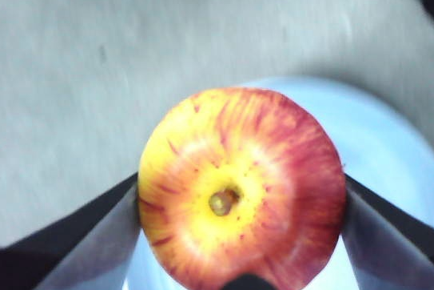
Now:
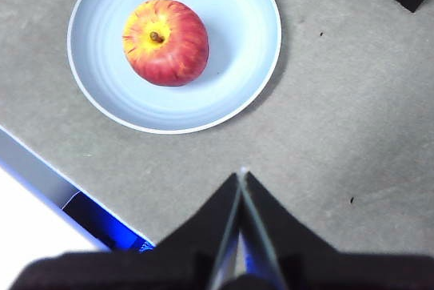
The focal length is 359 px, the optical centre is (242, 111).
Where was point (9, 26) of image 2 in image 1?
[30, 149]
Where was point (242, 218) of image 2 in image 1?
on the gripper
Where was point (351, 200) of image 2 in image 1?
out of view
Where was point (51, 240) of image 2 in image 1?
out of view
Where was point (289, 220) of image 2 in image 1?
on the gripper
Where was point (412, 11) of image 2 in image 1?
out of view
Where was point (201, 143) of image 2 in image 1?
out of view
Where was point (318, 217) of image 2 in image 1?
out of view
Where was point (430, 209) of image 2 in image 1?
out of view
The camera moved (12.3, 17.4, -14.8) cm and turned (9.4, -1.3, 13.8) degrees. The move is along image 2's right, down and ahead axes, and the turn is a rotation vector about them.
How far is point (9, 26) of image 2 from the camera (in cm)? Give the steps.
Match in image 1: (30, 149)
Lens distortion: small
Corrected for the turn = (30, 149) rotated by (-9.4, 1.3, -13.8) degrees = (55, 260)
Disparity in y = 260 − 26 = 234 px
Pixels from centre = 260 − 111 = 149 px
Depth = (focal length × move down − pixels from centre × move ahead) / disparity = (359 × 17.4 − 149 × (-14.8)) / 234 = (6246.6 − (-2205.2)) / 234 = 8451.8 / 234 = 36.1 cm
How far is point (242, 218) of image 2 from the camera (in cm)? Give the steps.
Match in image 1: it moves with the camera, so can't triangulate
Depth by eye ≈ 11.4 cm
